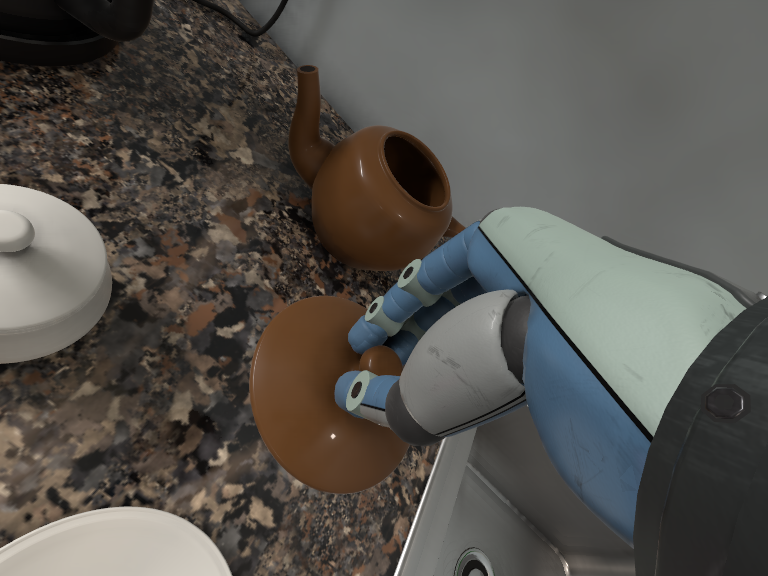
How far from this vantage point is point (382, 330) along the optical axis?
153 millimetres

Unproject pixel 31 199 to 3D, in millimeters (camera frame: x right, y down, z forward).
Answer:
(-181, -45, 199)

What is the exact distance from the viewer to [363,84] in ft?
1.561

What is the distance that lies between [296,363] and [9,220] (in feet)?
0.474

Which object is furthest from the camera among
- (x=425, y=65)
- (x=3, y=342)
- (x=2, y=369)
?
(x=425, y=65)

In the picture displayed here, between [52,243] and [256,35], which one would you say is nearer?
[52,243]

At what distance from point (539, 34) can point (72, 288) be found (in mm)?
432

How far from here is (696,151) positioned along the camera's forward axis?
0.378 m

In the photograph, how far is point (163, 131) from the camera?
34.2 centimetres

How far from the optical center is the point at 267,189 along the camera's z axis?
15.27 inches

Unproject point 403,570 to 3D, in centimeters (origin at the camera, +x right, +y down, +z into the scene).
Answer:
(1.6, 22.9, 31.4)

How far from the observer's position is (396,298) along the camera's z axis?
0.145 metres

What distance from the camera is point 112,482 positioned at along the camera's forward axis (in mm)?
229

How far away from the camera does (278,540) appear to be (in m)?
0.271

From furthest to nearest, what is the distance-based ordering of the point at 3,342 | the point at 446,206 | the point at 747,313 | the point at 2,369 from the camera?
the point at 446,206
the point at 2,369
the point at 3,342
the point at 747,313

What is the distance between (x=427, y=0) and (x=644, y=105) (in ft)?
0.784

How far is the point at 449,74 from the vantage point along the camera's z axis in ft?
1.408

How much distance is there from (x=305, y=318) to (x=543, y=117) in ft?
1.237

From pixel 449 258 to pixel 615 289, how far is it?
0.225ft

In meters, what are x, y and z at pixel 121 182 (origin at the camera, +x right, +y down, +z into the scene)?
(-0.204, -0.082, 0.302)

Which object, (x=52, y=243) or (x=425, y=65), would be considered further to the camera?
(x=425, y=65)

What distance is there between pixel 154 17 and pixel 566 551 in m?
0.960

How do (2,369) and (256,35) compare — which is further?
(256,35)
